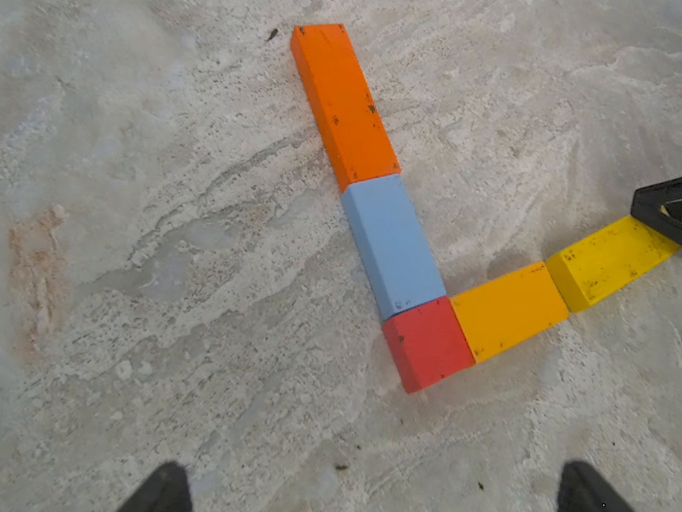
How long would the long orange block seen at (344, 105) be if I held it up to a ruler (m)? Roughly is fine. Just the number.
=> 0.09
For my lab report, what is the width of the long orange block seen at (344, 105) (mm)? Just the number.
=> 32
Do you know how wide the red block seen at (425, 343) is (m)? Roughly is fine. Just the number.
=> 0.03
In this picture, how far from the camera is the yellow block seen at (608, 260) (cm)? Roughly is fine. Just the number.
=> 29
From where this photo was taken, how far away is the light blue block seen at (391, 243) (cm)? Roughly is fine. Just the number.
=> 24
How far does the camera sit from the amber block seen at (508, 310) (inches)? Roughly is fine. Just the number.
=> 10
